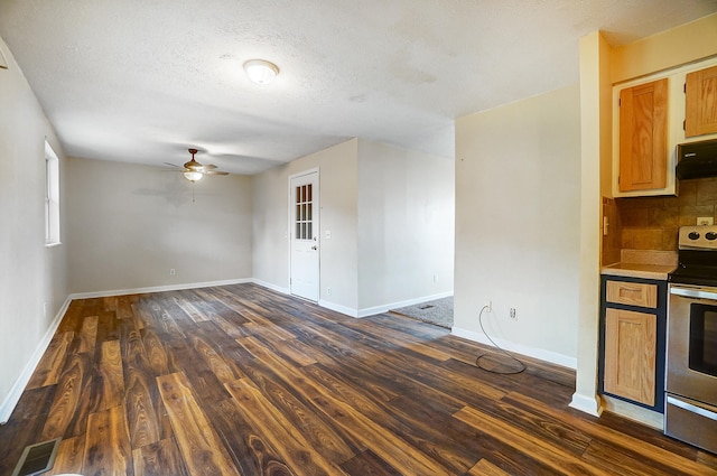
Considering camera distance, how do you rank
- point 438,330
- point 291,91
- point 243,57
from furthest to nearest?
point 438,330 → point 291,91 → point 243,57

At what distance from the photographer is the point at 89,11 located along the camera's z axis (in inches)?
74.9

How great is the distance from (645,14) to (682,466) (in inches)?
102

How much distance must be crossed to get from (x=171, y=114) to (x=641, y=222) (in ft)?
15.3

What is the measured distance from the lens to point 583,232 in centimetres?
220

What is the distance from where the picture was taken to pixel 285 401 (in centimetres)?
230

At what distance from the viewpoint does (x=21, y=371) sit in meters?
2.50

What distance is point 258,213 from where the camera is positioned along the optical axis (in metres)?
7.32

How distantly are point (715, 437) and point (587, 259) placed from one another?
111 centimetres

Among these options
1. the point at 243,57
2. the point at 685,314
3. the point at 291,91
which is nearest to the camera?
the point at 685,314

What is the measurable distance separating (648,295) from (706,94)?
134cm

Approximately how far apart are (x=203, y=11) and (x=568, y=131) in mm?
2990

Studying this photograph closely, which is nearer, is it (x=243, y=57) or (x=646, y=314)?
(x=646, y=314)

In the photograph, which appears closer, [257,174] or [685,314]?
[685,314]

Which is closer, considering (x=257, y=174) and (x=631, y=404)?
(x=631, y=404)

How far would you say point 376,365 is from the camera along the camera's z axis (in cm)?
291

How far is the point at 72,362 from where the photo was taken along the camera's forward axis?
2.96m

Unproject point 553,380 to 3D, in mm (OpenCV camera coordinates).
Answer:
(1614, 1175, 2607)

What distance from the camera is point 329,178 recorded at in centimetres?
500

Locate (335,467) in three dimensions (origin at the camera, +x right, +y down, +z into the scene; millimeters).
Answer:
(-120, 1196, 1645)

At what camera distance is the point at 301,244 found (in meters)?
5.70

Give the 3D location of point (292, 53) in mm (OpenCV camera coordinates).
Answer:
(-488, -1378, 2354)

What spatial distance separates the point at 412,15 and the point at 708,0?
1704 mm
